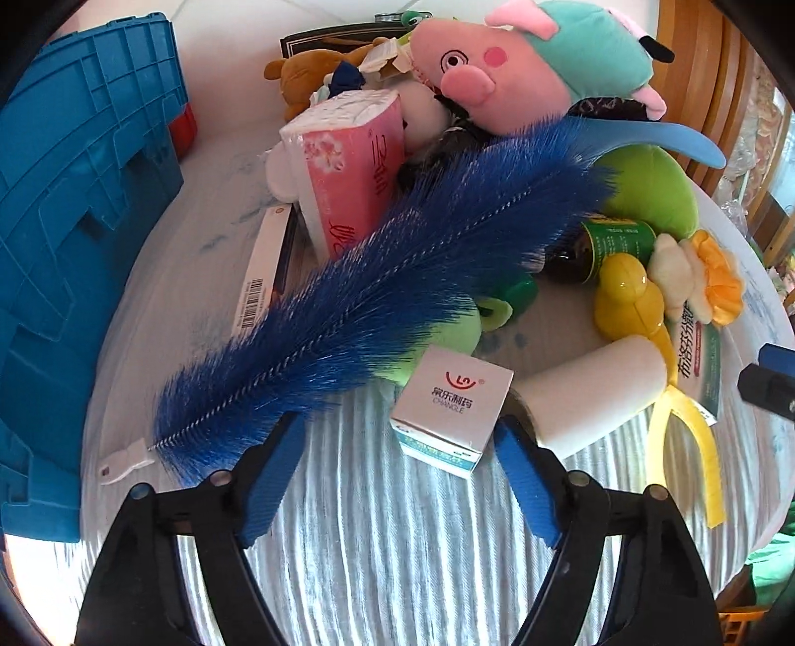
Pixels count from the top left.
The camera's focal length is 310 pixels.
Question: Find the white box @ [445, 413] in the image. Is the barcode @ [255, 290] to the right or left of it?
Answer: left

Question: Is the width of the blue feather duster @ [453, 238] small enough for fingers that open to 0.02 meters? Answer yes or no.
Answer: no

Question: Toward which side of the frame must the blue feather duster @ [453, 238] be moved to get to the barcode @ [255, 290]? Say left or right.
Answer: left

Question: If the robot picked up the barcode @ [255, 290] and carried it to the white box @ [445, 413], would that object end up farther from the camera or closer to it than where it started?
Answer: closer

